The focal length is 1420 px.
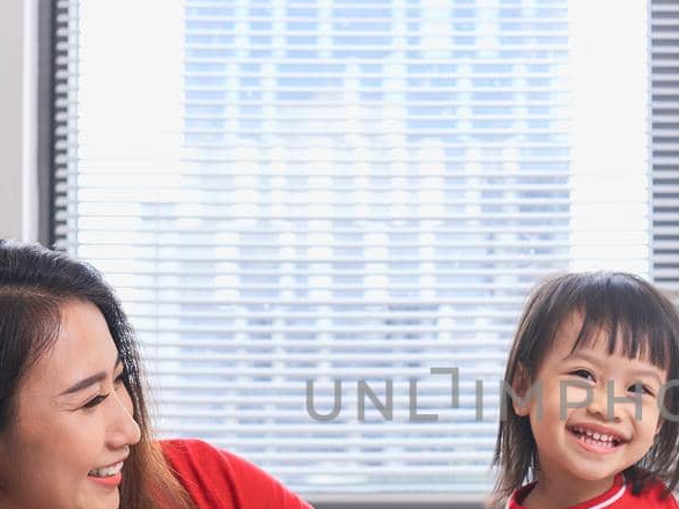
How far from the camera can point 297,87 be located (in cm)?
279

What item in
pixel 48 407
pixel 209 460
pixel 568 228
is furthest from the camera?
pixel 568 228

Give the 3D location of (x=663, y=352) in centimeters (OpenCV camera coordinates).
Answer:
(32, 9, 138)

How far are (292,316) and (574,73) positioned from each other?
71 cm

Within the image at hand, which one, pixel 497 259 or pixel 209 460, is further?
pixel 497 259

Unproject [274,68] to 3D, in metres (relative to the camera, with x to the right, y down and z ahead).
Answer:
(-0.12, -0.35, 2.80)

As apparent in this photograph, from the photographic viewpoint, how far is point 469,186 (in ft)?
8.94

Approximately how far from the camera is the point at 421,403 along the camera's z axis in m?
2.70

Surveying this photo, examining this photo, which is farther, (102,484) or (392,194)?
(392,194)

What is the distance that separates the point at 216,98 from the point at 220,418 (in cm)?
61

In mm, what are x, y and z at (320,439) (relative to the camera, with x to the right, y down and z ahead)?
(-35, 352, 2740)

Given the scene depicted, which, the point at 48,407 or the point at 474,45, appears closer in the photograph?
the point at 48,407

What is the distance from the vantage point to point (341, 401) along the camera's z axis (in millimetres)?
2731

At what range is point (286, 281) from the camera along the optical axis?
9.05 feet

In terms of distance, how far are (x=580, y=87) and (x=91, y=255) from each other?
3.20ft

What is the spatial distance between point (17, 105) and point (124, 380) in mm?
1584

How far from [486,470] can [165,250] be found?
0.74m

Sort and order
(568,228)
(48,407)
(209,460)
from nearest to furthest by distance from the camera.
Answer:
1. (48,407)
2. (209,460)
3. (568,228)

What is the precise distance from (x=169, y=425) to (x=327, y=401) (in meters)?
0.31

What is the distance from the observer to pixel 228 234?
278cm

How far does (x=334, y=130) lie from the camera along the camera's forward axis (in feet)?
9.09

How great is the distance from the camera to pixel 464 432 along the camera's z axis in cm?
270

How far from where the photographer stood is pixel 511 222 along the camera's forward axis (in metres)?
2.71
